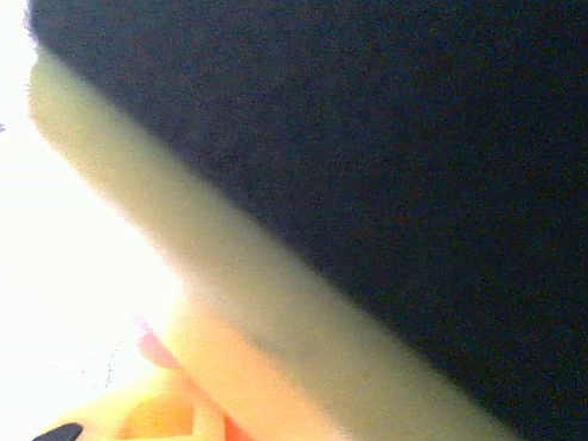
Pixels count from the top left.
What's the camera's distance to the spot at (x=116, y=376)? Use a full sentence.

The distance between the camera and the spot at (x=116, y=376) comes out to 231 millimetres.

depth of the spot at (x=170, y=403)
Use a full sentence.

The range from the camera to the spot at (x=170, y=403) is 71 millimetres.

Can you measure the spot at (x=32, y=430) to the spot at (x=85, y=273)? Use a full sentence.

The spot at (x=32, y=430) and the spot at (x=85, y=273) sit about 100 millimetres from each other.

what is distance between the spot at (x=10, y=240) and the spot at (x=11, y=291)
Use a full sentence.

The 3D distance between the spot at (x=10, y=240) and the spot at (x=11, y=291) comes to 53 millimetres.

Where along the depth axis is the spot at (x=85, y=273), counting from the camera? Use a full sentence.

In this image, the depth of the spot at (x=85, y=273) is roughly 287 millimetres.

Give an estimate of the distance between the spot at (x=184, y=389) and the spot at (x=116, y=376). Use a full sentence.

The spot at (x=116, y=376) lies at a distance from the spot at (x=184, y=389) of about 182 millimetres.

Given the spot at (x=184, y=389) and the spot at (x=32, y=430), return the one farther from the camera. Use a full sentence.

Ranking the spot at (x=184, y=389) and the spot at (x=32, y=430) by depth, the farther comes out as the spot at (x=32, y=430).

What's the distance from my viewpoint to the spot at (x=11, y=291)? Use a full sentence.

The spot at (x=11, y=291) sits 278 millimetres from the camera.

